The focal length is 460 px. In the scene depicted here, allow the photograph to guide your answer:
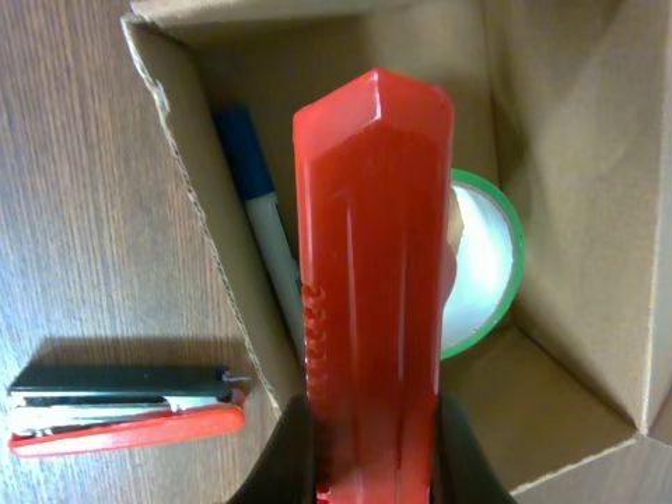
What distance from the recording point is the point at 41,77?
0.607 ft

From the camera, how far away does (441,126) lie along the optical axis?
0.229ft

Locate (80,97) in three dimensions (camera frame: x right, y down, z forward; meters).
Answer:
(-0.102, -0.062, 0.190)

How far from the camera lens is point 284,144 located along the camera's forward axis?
20.9 cm

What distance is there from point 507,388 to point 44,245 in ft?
0.735

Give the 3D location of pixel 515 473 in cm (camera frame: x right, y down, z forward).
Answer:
(7.3, 9.0, 17.8)

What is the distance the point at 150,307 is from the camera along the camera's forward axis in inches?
8.89

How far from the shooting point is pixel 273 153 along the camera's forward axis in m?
0.209

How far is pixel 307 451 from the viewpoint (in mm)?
74

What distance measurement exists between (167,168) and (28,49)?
0.063 metres

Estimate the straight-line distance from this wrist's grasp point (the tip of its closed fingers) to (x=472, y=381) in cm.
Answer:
15.6

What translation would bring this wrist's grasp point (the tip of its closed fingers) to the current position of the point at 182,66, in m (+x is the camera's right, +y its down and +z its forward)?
(-0.064, -0.102, 0.076)

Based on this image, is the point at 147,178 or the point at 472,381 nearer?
the point at 147,178

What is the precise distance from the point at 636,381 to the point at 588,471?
218mm

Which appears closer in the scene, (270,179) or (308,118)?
(308,118)

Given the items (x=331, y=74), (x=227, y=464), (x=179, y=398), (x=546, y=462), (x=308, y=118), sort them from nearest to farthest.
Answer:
(x=308, y=118) → (x=546, y=462) → (x=331, y=74) → (x=179, y=398) → (x=227, y=464)

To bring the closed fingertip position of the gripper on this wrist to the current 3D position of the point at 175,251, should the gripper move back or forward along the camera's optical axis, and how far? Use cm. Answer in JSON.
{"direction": "forward", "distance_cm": 12.4}

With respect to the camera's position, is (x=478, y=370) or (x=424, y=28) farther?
(x=478, y=370)

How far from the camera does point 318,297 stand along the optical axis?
7.7 cm

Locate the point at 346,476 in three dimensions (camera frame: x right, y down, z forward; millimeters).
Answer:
(2, 42, 85)

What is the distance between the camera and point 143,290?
0.222m

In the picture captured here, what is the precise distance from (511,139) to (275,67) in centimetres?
11.6

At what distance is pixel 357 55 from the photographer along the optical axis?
7.99 inches

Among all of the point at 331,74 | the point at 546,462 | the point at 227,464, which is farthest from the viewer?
the point at 227,464

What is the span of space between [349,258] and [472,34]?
0.596ft

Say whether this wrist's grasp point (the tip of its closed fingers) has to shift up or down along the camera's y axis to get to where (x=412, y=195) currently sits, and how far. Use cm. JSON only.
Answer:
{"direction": "up", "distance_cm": 4.3}

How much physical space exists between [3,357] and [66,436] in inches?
1.81
